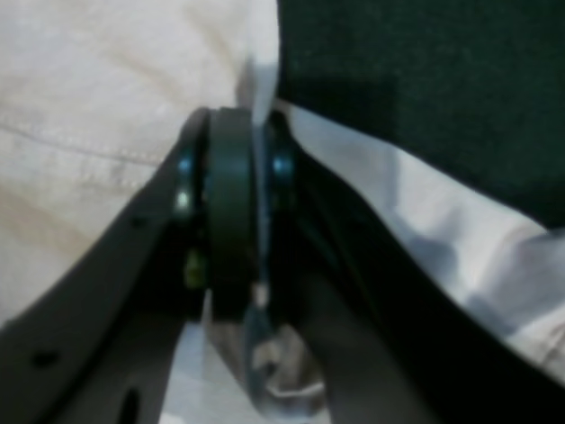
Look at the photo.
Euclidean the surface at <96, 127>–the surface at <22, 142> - 1.9 cm
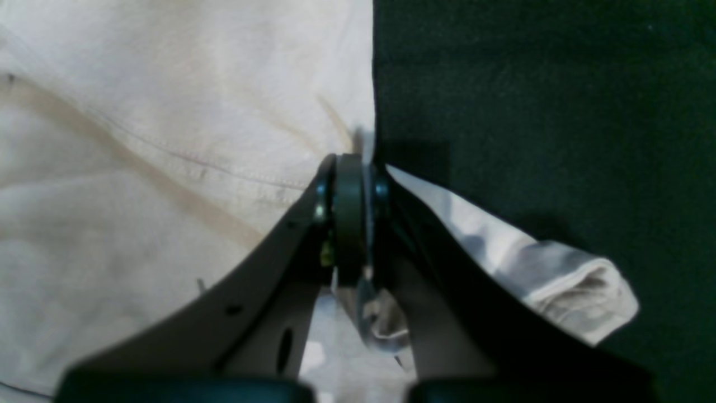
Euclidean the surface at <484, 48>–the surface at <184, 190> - 13.6 cm
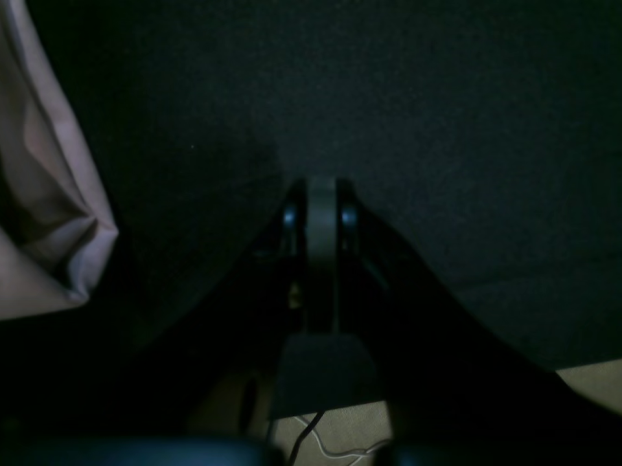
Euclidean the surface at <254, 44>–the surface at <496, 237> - 12.8 cm
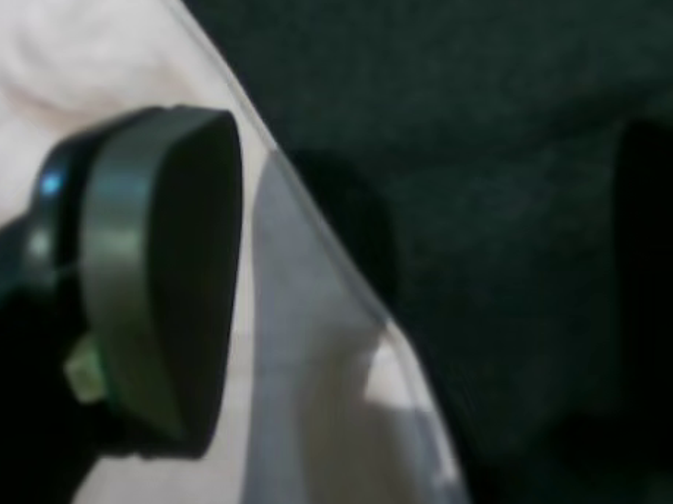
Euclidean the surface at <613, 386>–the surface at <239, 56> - 8.5 cm
